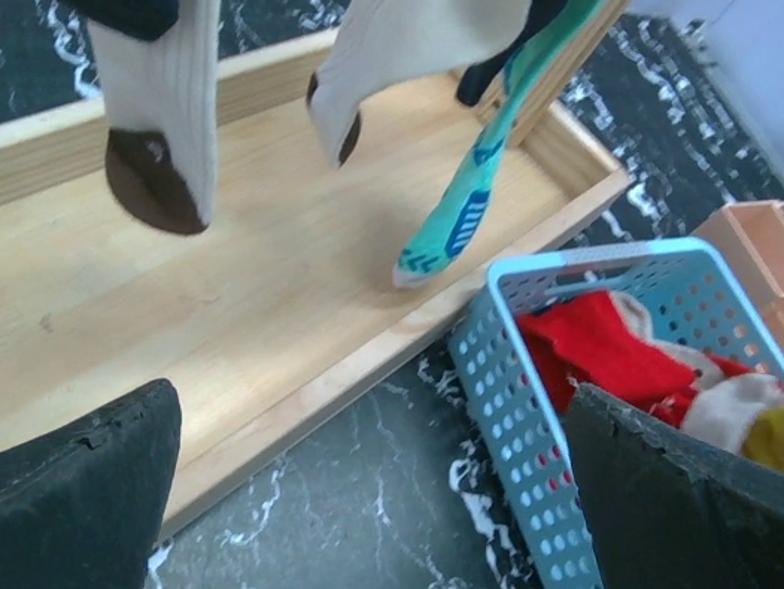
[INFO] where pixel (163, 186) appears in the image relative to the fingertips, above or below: Above
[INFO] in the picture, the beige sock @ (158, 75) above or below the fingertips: Above
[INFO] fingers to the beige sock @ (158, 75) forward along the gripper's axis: 11.2 cm
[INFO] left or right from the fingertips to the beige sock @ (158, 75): Left
